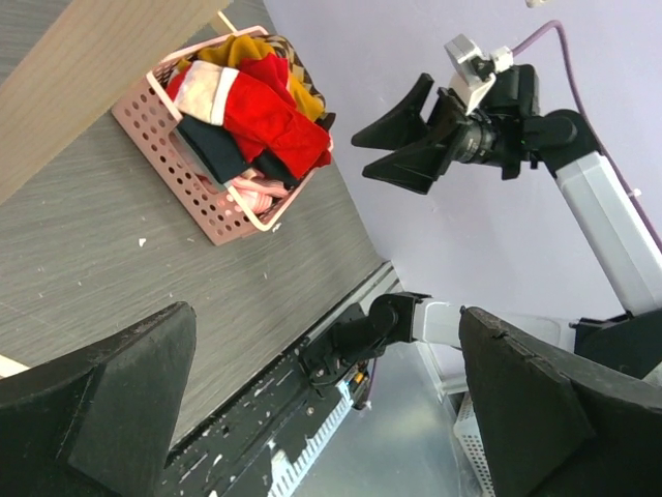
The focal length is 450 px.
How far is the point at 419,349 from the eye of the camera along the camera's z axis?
0.932 metres

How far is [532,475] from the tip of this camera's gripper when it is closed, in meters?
0.078

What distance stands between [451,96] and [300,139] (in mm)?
179

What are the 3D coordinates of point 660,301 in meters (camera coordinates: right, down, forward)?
(0.338, 0.055, 0.453)

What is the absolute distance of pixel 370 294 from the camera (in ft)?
2.746

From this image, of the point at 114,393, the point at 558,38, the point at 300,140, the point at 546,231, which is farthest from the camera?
the point at 546,231

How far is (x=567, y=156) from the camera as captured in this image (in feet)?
1.602

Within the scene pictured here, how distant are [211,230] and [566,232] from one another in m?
0.627

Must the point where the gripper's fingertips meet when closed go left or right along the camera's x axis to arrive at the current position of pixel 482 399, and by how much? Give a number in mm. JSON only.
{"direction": "right", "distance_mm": 43}

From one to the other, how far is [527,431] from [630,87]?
80.3 centimetres

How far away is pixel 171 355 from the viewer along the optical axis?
0.123 m

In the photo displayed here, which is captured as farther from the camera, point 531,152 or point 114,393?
point 531,152

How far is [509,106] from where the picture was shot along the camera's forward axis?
0.502 metres

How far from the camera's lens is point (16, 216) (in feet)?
1.210

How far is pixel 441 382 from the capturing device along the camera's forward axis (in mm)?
957

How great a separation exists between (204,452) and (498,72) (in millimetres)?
507

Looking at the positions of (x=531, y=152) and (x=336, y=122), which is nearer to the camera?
(x=531, y=152)

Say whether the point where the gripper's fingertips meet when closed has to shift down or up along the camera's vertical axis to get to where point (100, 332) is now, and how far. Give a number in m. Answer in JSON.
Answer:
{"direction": "down", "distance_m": 0.056}

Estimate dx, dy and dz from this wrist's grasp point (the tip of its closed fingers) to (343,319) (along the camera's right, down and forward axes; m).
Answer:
(0.023, 0.096, 0.572)

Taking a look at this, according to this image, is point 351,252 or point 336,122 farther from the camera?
point 336,122

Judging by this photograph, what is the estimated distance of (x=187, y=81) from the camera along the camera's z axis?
46.6 centimetres

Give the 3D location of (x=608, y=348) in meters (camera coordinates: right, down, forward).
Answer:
(0.289, 0.104, 0.460)

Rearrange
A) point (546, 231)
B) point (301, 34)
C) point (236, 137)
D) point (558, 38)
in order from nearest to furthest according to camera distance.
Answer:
1. point (236, 137)
2. point (558, 38)
3. point (546, 231)
4. point (301, 34)

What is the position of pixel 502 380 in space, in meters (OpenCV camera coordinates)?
(0.041, 0.032, 0.107)

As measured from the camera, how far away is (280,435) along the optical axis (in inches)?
20.76

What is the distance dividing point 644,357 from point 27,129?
0.533m

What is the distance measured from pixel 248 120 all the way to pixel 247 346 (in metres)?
0.261
